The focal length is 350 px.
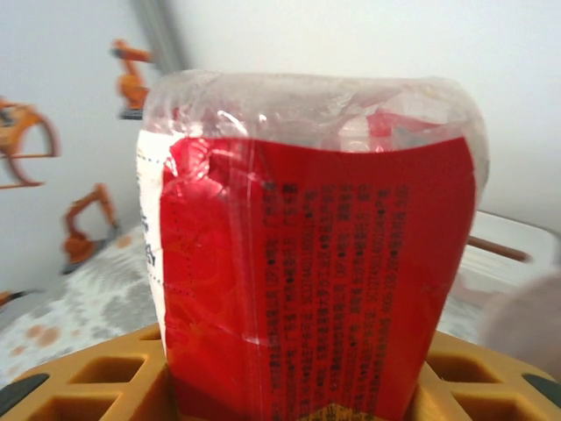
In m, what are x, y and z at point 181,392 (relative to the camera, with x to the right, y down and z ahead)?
(-0.019, 0.035, 0.065)

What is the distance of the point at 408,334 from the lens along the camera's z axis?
2.26 inches

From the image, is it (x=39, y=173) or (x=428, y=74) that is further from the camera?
(x=39, y=173)

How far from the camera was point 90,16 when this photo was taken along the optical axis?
686 mm

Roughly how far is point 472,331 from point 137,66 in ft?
2.799

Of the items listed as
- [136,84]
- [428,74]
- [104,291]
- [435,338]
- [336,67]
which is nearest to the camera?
[435,338]

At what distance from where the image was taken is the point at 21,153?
2.196 feet

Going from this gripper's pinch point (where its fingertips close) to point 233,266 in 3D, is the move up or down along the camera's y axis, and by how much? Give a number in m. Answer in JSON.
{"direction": "up", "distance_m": 0.026}

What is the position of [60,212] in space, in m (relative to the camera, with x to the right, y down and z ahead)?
(-0.493, 0.007, 0.762)

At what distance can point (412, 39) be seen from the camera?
1.643 feet

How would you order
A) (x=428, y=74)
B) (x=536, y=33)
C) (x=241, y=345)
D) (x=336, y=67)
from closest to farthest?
(x=241, y=345)
(x=536, y=33)
(x=428, y=74)
(x=336, y=67)

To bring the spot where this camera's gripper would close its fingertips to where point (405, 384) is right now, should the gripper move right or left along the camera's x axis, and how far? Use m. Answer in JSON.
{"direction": "right", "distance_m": 0.023}

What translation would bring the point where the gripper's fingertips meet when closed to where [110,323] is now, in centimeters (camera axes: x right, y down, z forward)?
(-32.1, 17.9, 55.1)

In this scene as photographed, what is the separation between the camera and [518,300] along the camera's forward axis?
248mm

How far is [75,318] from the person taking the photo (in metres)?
0.665

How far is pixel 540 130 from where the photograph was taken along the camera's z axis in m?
0.472

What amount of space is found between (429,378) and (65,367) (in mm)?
69

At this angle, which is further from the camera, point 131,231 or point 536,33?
point 131,231

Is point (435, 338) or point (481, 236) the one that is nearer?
point (435, 338)

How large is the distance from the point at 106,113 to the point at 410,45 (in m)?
0.644

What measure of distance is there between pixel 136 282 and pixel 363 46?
616 millimetres

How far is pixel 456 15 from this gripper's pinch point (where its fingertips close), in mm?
513

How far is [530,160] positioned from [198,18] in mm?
699

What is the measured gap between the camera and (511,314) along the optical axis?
0.253 metres

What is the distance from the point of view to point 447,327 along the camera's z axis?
0.531m

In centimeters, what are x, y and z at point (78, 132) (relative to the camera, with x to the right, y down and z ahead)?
(-43.9, -16.8, 74.0)
